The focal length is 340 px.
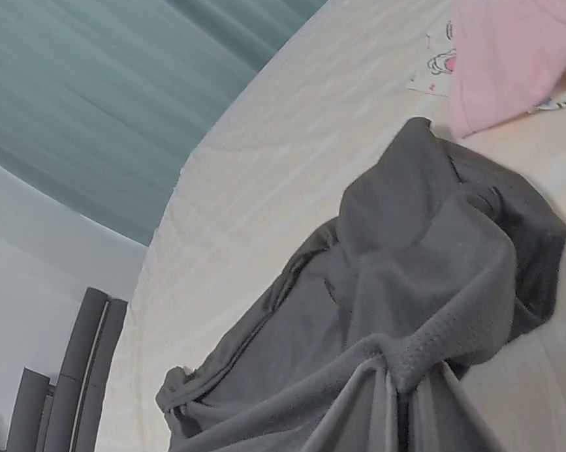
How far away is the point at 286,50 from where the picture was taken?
998 mm

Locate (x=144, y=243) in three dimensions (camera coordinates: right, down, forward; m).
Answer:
(-1.076, 0.147, 2.682)

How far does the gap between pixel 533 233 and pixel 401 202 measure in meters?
0.10

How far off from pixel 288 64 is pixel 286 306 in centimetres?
72.8

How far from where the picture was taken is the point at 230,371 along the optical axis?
373mm

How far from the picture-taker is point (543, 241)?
12.8cm

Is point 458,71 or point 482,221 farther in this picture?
point 458,71

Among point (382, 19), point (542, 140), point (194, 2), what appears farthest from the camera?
point (194, 2)

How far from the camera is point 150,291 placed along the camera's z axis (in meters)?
0.93

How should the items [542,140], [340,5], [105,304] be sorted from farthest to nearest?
[105,304], [340,5], [542,140]

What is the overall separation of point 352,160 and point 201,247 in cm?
41.9

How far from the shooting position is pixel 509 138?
0.603 ft

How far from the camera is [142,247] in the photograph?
8.729 ft

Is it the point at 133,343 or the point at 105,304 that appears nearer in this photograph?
the point at 133,343

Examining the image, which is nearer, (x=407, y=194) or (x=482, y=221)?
(x=482, y=221)

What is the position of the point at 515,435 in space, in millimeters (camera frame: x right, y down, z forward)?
(99, 103, 121)

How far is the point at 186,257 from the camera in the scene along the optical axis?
0.74 metres

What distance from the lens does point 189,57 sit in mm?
1508

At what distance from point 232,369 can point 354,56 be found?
1.527 feet

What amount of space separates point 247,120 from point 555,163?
31.86 inches

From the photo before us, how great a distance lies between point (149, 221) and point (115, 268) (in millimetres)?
416

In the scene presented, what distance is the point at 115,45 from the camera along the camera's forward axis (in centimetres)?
149.8

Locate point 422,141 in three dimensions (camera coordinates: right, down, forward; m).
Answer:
(0.096, -0.059, 0.218)
